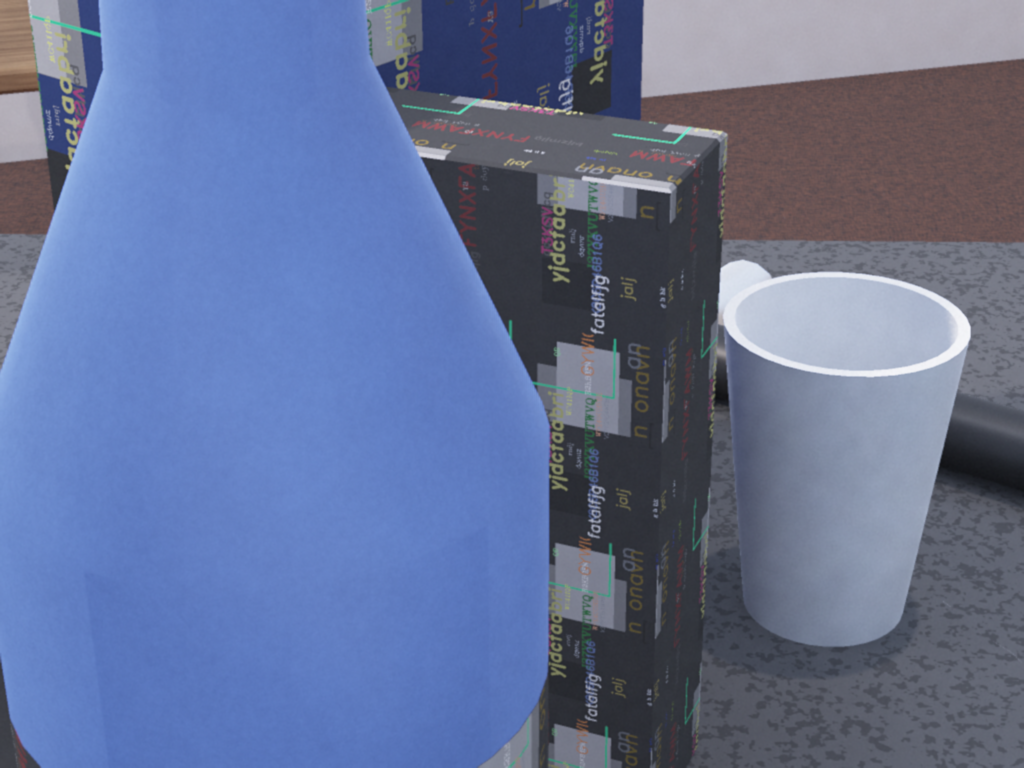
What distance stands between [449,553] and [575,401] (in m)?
0.19

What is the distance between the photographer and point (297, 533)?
0.22 m

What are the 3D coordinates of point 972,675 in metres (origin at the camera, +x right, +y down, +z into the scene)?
(0.126, 0.080, 0.516)

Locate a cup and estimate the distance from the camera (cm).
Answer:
[836, 445], 49.1 cm

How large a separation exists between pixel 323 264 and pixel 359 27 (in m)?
0.03

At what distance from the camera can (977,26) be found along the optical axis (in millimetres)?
3546

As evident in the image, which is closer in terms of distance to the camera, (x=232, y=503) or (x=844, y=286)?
(x=232, y=503)

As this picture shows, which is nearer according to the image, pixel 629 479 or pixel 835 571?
pixel 629 479

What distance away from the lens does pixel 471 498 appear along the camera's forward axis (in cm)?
23.0

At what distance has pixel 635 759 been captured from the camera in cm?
44.8

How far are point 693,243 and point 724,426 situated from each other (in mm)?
248

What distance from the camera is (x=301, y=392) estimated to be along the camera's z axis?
0.715 ft

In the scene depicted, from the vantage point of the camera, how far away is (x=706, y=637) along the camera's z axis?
53.3cm

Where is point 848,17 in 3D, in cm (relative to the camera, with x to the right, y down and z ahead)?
(61.7, -67.2, 346.0)

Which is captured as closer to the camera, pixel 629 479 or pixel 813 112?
pixel 629 479

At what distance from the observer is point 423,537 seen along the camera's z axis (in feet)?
0.74

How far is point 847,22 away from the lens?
3.46 m

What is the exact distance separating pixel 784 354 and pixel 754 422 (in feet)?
0.14
